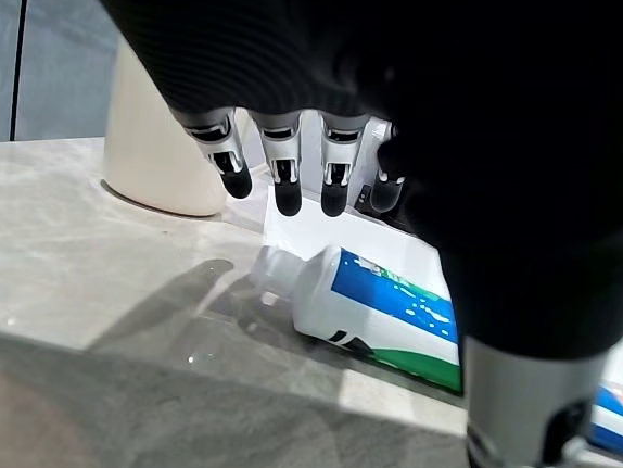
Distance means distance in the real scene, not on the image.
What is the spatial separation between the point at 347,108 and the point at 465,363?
0.067 metres

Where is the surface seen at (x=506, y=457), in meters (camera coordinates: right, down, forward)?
(0.048, 0.055, 0.080)

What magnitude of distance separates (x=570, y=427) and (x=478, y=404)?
19 mm

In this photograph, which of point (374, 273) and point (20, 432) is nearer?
point (20, 432)

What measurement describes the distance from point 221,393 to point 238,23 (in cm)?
10.7

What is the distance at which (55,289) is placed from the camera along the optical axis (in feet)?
0.404

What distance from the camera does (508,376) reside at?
67 millimetres

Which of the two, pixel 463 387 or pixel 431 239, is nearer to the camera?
pixel 431 239

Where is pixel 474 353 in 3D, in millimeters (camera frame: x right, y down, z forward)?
(34, 25, 70)

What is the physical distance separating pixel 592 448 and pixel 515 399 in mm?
144

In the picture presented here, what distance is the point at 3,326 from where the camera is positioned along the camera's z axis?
0.103 m

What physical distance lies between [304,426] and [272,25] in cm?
12.3

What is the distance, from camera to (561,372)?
62mm

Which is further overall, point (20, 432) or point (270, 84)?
point (20, 432)

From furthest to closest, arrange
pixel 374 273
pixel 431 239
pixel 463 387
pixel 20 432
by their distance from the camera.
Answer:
1. pixel 374 273
2. pixel 20 432
3. pixel 463 387
4. pixel 431 239

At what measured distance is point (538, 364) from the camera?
61mm

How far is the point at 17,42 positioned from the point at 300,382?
0.597 meters

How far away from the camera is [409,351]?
0.143 m

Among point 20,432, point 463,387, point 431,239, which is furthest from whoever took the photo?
point 20,432

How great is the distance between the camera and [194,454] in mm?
119

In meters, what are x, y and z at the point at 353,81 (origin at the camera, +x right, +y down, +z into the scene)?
(0.008, -0.028, 0.065)

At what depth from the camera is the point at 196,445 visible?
119 millimetres

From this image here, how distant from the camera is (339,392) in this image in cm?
12.5
